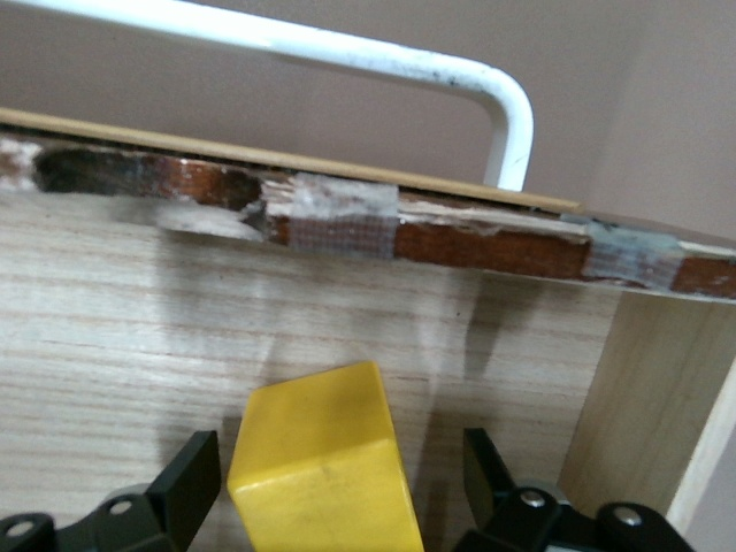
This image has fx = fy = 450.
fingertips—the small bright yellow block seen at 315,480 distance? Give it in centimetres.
4.2
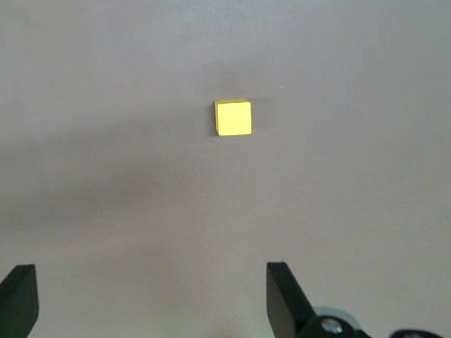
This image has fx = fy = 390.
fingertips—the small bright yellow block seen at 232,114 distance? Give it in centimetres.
44.2
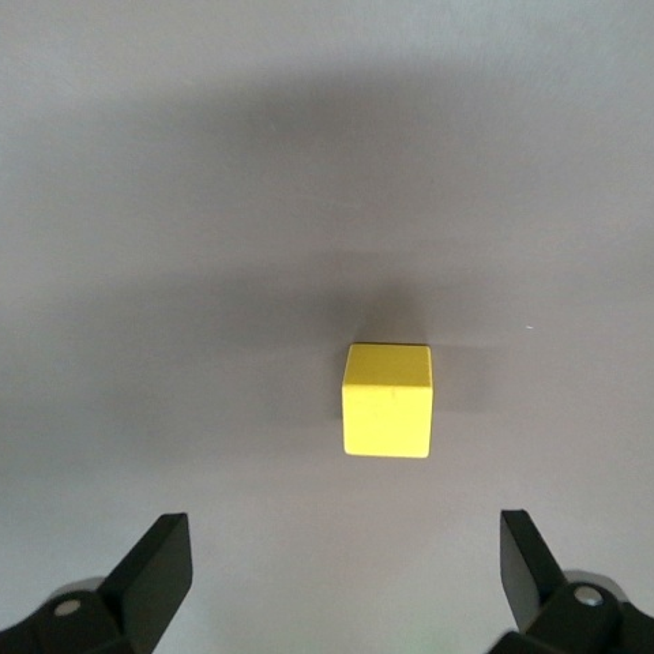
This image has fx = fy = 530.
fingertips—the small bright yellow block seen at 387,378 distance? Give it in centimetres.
13.5
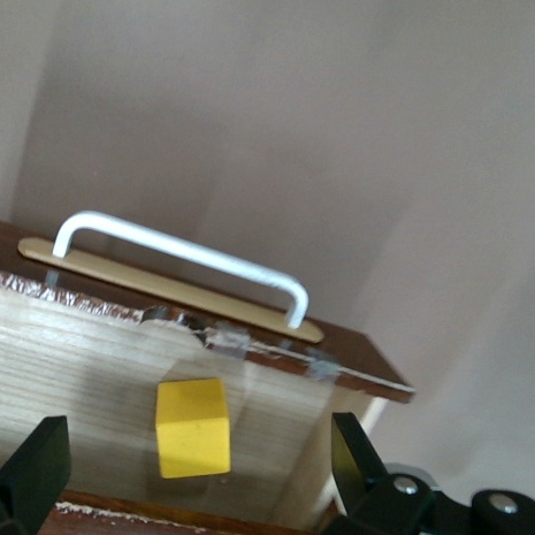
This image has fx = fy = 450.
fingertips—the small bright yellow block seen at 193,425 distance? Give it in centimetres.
14.3
